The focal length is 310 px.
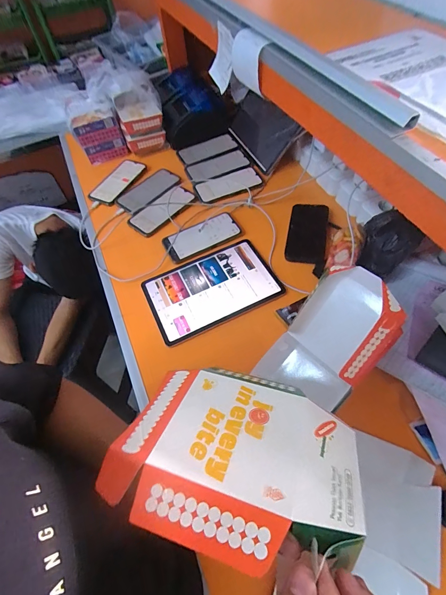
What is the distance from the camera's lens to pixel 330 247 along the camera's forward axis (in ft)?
2.07

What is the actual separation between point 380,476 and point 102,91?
1055 millimetres

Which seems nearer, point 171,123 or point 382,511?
point 382,511

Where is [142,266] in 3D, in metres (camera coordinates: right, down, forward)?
(-0.178, -0.069, 0.691)

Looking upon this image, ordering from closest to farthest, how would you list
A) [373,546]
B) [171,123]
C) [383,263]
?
1. [373,546]
2. [383,263]
3. [171,123]

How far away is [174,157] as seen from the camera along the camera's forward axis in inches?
35.36

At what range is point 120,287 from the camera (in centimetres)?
64.8

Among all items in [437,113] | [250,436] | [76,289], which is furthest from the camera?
[76,289]

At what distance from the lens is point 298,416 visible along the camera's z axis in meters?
0.27

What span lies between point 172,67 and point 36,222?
665 mm

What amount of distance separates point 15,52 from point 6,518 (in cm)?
160.7

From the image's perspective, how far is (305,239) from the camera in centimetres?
68.0

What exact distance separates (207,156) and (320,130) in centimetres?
47.2

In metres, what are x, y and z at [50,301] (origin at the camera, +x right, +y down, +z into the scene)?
(-0.607, 0.014, 1.100)

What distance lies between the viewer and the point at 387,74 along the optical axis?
423mm

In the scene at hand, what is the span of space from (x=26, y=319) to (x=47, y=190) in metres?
0.99

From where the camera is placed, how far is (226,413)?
269 mm

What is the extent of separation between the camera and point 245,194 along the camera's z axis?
77.0 cm

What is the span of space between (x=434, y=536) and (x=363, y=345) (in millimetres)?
259

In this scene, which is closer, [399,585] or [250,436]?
[250,436]

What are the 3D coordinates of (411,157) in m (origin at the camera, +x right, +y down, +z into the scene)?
(0.195, -0.145, 0.324)

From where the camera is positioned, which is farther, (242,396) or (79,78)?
(79,78)

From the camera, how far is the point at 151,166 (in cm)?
86.0
